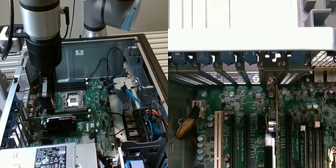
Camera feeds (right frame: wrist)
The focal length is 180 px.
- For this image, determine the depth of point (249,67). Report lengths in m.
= 0.183
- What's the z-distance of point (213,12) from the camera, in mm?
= 319
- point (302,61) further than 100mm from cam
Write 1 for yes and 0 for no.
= 1
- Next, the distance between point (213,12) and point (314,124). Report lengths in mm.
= 245
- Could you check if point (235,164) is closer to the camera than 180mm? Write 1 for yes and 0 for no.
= 0
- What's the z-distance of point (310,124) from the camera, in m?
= 0.248
